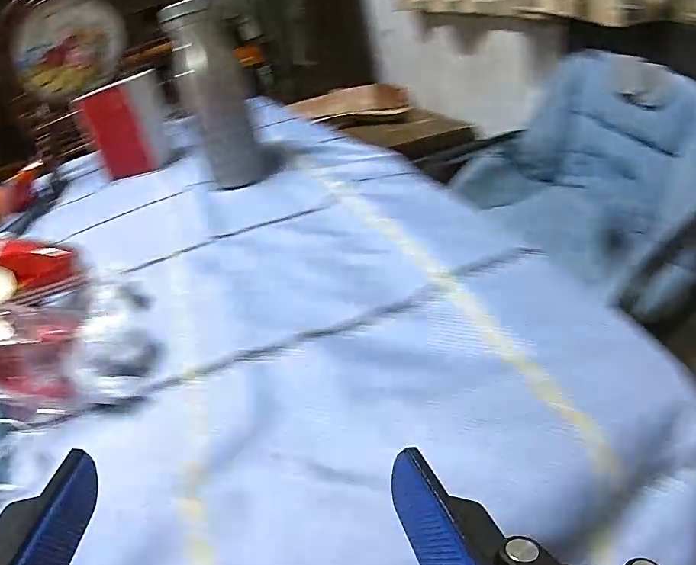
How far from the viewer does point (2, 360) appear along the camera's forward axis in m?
0.215

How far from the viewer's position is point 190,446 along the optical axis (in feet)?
0.658

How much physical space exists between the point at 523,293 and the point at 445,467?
118mm

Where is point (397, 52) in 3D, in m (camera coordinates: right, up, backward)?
(0.227, 0.889, -1.667)

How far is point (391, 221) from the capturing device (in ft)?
1.127

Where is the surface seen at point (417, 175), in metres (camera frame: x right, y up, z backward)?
(0.064, 0.094, -0.407)

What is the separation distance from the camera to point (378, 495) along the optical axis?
165mm

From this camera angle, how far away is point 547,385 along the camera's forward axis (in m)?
0.195

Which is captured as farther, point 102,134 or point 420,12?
point 420,12

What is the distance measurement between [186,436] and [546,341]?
0.182 meters

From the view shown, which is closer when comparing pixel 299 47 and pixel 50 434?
pixel 50 434

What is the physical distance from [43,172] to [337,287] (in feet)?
2.069

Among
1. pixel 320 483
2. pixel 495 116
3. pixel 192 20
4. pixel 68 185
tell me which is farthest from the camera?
pixel 495 116

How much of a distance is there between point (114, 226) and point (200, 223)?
12.6 centimetres

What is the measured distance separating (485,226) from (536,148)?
748mm

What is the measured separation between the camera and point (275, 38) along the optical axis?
2183 mm

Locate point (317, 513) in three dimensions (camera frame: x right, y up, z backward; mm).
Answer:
(-9, -86, -160)

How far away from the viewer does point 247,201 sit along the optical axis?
0.445m

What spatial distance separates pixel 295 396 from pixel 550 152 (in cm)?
92.2

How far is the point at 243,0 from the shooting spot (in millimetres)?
2265

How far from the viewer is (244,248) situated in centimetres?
36.2

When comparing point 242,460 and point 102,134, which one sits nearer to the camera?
point 242,460

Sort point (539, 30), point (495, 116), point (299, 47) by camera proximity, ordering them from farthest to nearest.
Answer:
1. point (299, 47)
2. point (495, 116)
3. point (539, 30)
